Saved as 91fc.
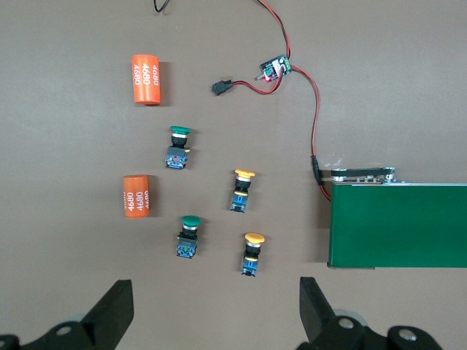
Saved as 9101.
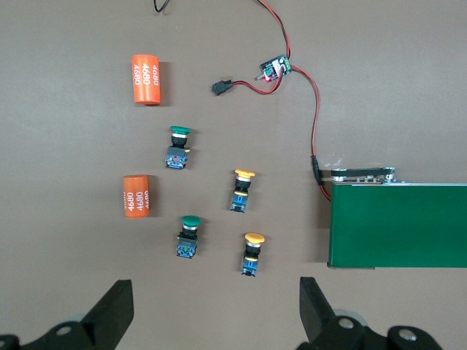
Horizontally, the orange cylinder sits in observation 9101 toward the left.
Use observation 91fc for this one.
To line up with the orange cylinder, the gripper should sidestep left.
